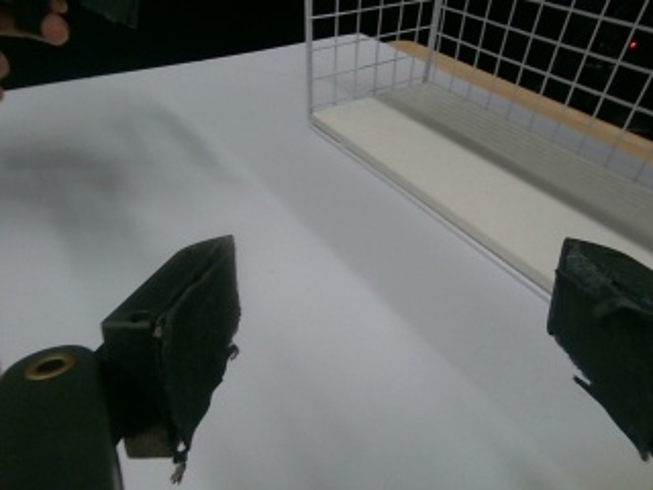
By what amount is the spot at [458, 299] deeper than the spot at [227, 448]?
6.8 centimeters.
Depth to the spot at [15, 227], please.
30.7 centimeters.
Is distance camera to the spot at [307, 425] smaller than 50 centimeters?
Yes.
